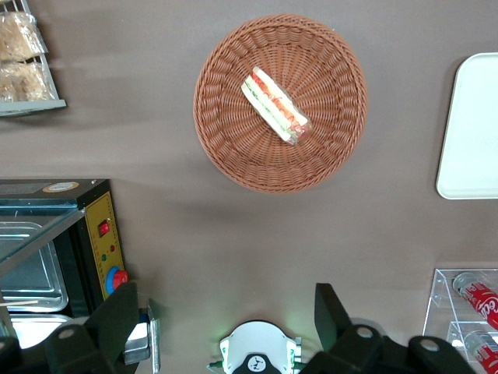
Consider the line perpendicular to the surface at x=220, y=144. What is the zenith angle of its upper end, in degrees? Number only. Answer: 55
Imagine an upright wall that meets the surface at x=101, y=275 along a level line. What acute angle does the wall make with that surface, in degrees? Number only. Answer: 4
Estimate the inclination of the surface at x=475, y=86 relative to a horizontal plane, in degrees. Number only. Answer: 0
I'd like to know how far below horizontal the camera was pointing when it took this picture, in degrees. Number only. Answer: 71
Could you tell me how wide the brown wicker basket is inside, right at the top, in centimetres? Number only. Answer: 27.5
